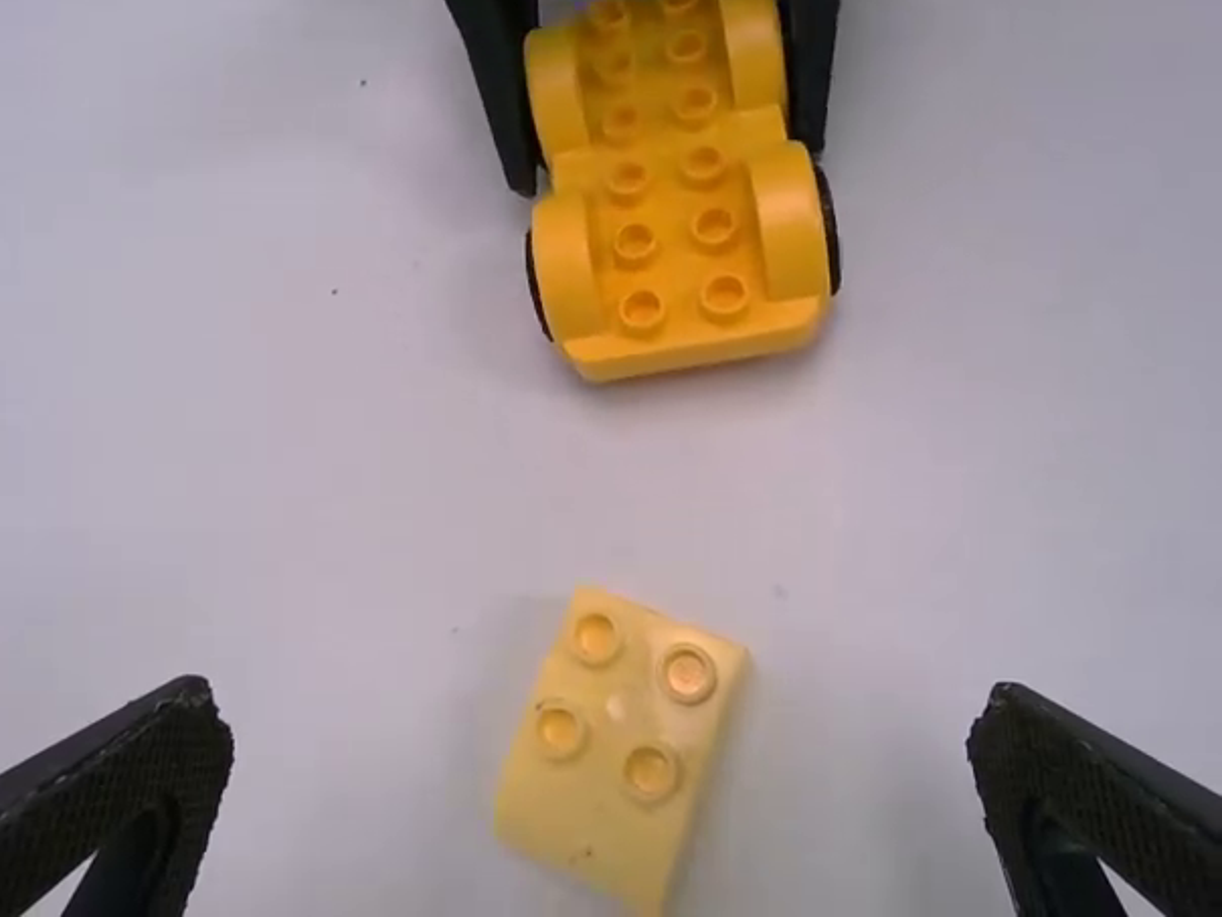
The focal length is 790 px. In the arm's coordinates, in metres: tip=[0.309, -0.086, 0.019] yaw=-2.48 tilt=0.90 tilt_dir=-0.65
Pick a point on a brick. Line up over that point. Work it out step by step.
Brick: pixel (622, 752)
Going straight down, the gripper lands at: (665, 737)
Error right in the image ≈ -0.007 m
Error up in the image ≈ -0.002 m
Image right, in the arm's axes = (cos(yaw), sin(yaw)) = (cos(-2.48), sin(-2.48)) = (-0.789, -0.614)
Image up, in the arm's axes = (-sin(yaw), cos(yaw)) = (0.614, -0.789)
Move = error right × image right + error up × image up = -0.007 × (-0.789, -0.614) + (-0.002) × (0.614, -0.789) = (0.004, 0.006) m
New position = tip + move = (0.309, -0.086) + (0.004, 0.006) = (0.313, -0.080) m
Length of the move = √(0.004² + 0.006²) = 0.007 m
Lined up already (within 0.02 m)? 0.007 < 0.02, so yes
